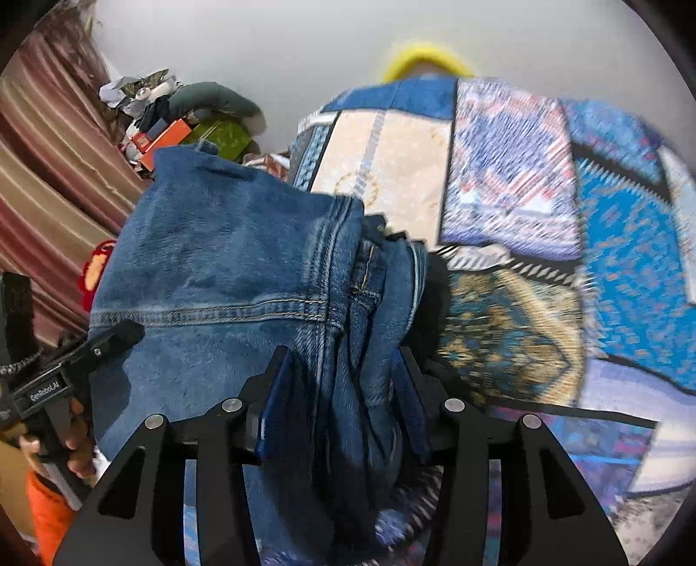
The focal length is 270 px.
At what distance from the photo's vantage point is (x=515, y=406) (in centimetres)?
10.8

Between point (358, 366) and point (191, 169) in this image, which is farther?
point (191, 169)

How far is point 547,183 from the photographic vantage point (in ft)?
0.587

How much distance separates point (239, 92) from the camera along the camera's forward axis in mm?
1035

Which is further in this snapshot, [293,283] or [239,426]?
[293,283]

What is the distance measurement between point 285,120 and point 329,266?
1393mm

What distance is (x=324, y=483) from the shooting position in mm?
96

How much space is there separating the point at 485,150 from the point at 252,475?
1.028ft

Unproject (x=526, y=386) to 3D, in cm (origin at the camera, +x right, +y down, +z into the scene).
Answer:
(9.7, 5.1, 10.9)

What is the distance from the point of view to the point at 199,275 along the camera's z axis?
13.5cm

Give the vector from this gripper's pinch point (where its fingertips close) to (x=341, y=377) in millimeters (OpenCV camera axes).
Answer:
(-1, 1, -18)

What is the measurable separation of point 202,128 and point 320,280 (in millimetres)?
1337

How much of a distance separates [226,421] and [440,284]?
6.06 inches

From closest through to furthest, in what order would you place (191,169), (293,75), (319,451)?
(319,451) < (191,169) < (293,75)

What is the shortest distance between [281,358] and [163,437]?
54mm

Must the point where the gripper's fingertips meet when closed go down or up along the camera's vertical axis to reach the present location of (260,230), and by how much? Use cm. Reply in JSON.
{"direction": "up", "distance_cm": 6.8}

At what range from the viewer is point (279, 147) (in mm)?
1372

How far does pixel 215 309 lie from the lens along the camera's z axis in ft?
0.417

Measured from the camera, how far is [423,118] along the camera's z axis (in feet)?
0.835

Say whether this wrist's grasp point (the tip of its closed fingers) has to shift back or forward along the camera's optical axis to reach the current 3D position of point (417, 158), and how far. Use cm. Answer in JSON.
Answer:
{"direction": "forward", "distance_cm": 12.2}

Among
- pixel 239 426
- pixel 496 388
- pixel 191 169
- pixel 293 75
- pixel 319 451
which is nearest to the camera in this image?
pixel 239 426

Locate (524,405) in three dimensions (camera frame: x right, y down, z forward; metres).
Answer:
(0.095, 0.060, 0.105)

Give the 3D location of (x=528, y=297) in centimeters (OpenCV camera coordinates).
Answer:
(11.3, 0.5, 13.4)

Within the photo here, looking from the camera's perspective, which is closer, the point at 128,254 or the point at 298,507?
the point at 298,507

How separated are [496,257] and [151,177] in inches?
64.08

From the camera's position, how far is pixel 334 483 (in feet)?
0.319

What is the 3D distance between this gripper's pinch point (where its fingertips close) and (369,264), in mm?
51
